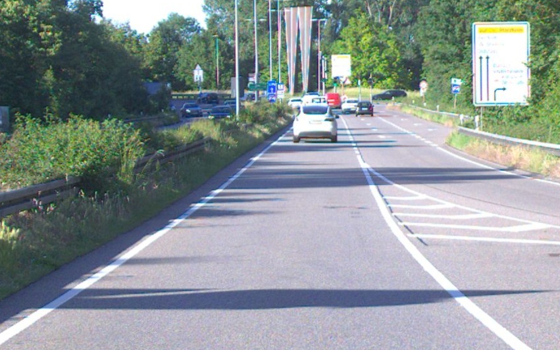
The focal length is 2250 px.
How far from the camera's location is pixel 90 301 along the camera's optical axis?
19901 mm

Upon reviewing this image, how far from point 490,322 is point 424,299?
2.36 m

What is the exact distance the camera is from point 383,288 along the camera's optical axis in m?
21.7

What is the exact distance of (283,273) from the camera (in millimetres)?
23605

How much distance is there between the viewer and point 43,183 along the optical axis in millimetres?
30021

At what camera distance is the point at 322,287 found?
70.9ft

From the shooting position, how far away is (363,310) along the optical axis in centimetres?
1901

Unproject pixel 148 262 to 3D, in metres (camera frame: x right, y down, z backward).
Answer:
(-1.45, 0.96, -24.96)

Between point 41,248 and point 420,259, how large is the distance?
4.55m

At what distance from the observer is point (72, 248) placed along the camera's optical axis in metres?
26.2

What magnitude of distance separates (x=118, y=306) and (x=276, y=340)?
10.0 ft

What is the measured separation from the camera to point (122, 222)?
105 ft

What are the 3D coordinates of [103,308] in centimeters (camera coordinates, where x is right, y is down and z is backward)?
(-149, 112, -1906)

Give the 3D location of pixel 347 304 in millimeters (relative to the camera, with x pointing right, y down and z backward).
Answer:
(587, 1113, -19448)

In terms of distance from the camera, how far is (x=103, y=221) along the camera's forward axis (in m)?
29.7

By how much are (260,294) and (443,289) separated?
194 cm
